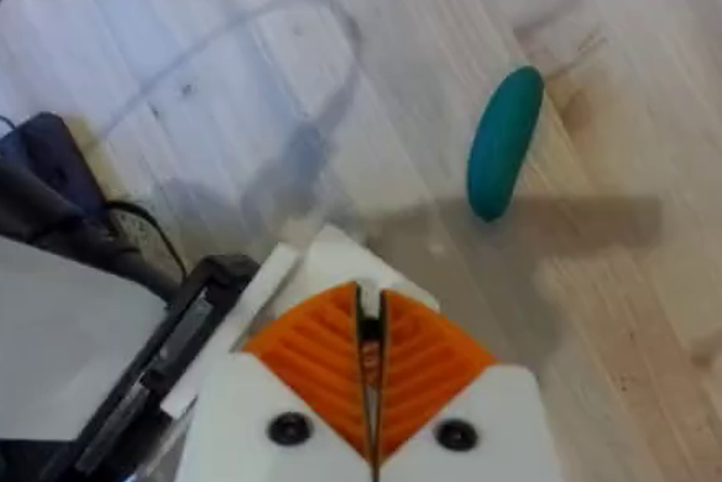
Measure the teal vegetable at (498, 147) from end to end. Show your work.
Real span ≈ 8.9 cm
Edges: (475, 214), (527, 66)
Span in the image = sqrt((527 - 475)^2 + (214 - 66)^2) = 157 px
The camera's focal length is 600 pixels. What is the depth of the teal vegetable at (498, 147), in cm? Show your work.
Distance from the camera = focal length * real span / span in the image = 600 * 8.9 / 157 = 34.0 cm
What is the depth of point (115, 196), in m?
0.409
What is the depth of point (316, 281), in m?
0.206
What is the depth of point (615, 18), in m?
0.357
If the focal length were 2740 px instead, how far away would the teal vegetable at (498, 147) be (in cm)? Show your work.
Distance from the camera = focal length * real span / span in the image = 2740 * 8.9 / 157 = 155.3 cm
